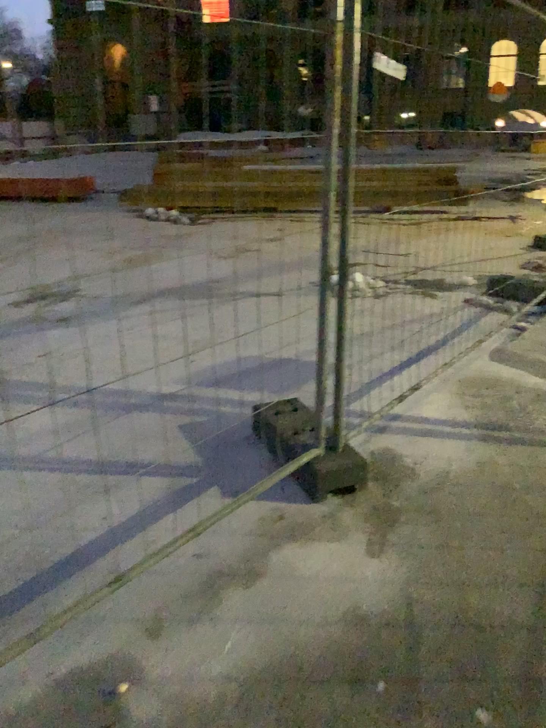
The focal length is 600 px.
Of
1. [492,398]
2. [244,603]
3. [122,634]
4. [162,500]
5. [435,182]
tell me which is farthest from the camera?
[492,398]

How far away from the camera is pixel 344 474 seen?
242cm

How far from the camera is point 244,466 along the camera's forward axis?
257 centimetres

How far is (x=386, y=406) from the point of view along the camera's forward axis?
10.4 ft

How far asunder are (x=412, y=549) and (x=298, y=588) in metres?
0.45

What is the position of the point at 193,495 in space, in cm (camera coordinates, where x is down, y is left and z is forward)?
(54, 31, 237)

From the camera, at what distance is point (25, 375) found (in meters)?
3.54

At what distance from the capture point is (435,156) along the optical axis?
9.00 ft

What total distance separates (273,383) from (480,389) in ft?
3.86

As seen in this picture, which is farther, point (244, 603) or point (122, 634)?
point (244, 603)

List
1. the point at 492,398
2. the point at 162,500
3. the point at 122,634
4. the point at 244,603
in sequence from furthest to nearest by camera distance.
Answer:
the point at 492,398 → the point at 162,500 → the point at 244,603 → the point at 122,634

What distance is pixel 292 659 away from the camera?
1.66 meters

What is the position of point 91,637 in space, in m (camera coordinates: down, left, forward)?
(0.80, 0.52, 1.72)

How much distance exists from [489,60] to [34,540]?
3.09m

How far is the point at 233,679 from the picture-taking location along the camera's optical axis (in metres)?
1.60

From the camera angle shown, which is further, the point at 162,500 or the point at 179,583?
the point at 162,500

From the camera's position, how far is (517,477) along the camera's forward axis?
2.55 meters

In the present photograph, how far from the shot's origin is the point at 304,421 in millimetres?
2705

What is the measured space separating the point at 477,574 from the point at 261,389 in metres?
1.55

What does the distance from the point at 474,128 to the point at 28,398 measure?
2755 millimetres

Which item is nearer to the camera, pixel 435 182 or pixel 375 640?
pixel 375 640

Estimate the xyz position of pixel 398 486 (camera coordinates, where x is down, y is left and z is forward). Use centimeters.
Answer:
(53, -52, 248)

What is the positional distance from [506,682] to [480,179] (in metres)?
2.49
